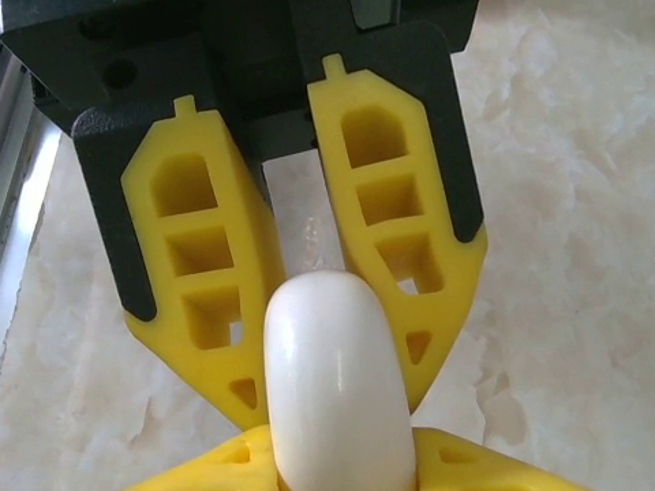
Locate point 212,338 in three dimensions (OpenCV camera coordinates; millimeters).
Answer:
(-21, 17, 100)

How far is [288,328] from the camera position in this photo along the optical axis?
0.079m

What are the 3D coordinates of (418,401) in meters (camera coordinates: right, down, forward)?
(0.016, 0.028, 0.096)

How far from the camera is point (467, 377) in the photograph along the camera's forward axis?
0.986 ft

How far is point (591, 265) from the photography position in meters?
0.332

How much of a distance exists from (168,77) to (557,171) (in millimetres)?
320

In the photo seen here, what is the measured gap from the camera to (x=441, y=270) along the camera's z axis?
94mm

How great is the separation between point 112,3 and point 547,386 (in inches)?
11.43

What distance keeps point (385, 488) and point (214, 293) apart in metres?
0.044

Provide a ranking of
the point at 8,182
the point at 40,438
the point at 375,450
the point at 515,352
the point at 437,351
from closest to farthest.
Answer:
the point at 375,450 → the point at 437,351 → the point at 40,438 → the point at 515,352 → the point at 8,182

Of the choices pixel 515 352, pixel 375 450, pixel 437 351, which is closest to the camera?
pixel 375 450

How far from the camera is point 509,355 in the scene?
30.7cm

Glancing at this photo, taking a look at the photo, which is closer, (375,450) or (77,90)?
(375,450)

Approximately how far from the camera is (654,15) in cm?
41.9

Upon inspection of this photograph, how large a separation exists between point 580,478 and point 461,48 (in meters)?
0.253

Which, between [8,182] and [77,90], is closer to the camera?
[77,90]

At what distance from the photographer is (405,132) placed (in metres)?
0.093

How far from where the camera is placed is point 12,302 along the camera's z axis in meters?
0.303

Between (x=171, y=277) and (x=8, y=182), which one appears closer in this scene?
(x=171, y=277)

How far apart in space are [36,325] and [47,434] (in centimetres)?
6.0

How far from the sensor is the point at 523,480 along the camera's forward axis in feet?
0.232

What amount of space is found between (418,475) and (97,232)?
0.291 metres

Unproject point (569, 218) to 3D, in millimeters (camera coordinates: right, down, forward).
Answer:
(157, -17, 343)
